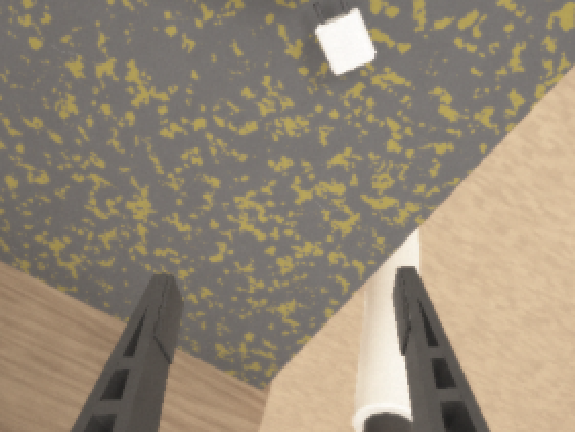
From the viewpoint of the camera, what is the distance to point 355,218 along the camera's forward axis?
46.3 centimetres

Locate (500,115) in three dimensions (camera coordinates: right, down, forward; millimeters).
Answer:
(172, -81, 378)

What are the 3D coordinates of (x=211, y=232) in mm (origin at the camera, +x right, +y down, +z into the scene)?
(-76, 16, 509)

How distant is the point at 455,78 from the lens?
369 mm

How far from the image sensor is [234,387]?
0.63m

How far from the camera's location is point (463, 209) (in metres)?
1.45

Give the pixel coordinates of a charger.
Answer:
[344,37]

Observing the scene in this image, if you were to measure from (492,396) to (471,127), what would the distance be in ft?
6.02

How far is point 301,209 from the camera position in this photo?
0.47 metres

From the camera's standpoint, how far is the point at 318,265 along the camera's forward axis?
0.51m

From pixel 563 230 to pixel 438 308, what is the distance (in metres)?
0.50

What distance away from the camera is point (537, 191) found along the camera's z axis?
1.37 metres

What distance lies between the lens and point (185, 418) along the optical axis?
57.5 cm
